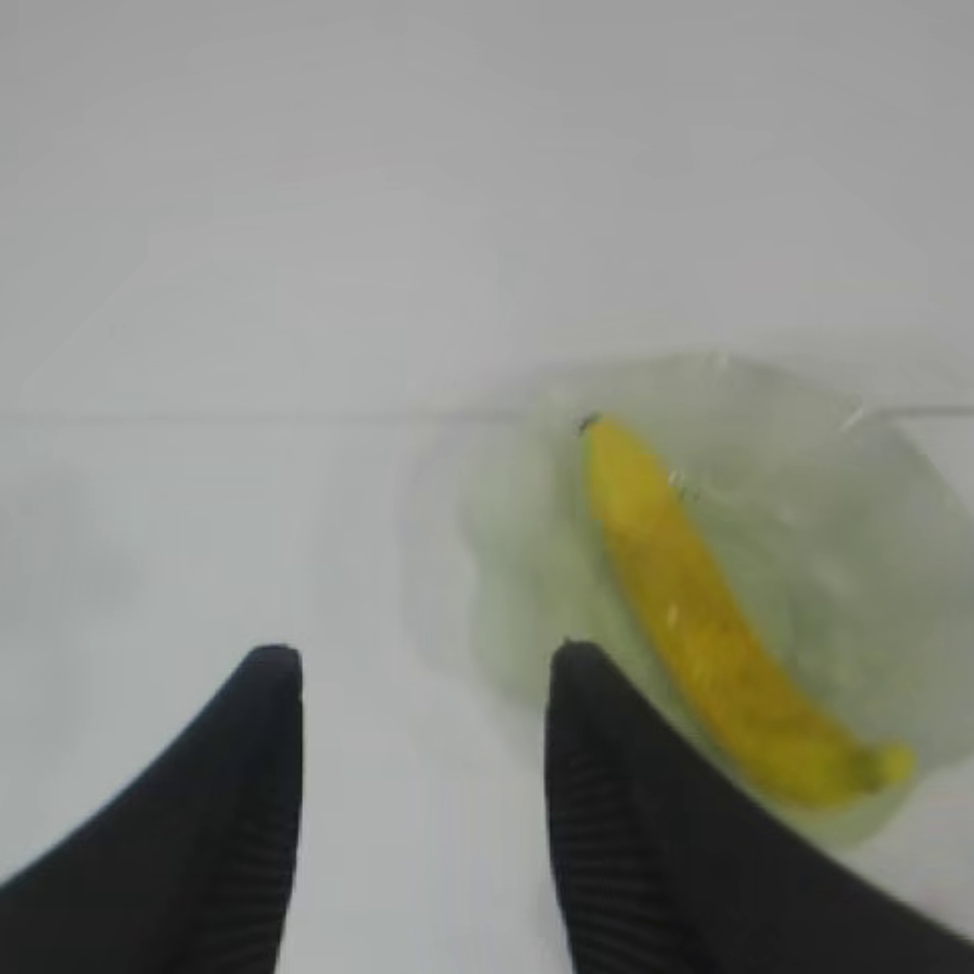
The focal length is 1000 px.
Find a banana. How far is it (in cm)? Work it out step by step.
Position in the image: (784, 741)
Edges: (587, 485), (856, 797)
Size in the image = sqrt((856 - 587)**2 + (797 - 485)**2) = 412 px
Physical size ~ 16.4 cm
Distance from the camera = focal length * physical size / size in the image = 1000 * 16.4 / 412 = 39.8 cm
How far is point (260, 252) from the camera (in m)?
0.551
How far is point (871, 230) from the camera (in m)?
0.552
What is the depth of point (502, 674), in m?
0.431
